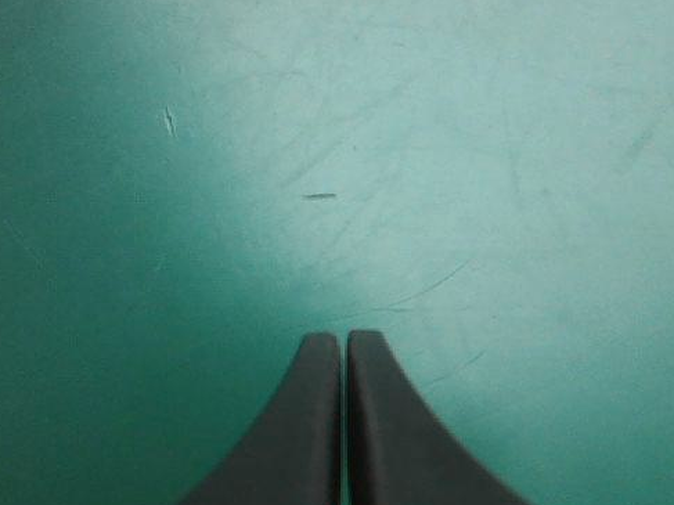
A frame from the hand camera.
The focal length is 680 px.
Q1. How far away from the viewer does the small pale nick seen at x=168, y=121 sit, in meters?
A1. approximately 0.204 metres

Q2. Which is more close to camera, pixel x=637, y=79 or pixel x=309, y=435?
A2. pixel x=309, y=435

Q3. Find the distance between pixel x=396, y=222 and the camera. In meters, please.
A3. approximately 0.204 metres

Q4. Length of the straight line joining the small pale nick seen at x=168, y=121 and pixel x=309, y=435, in meters?
A4. approximately 0.142 metres

Q5. Does pixel x=262, y=201 sit beyond the 0.09 metres mark from the camera?
A5. yes

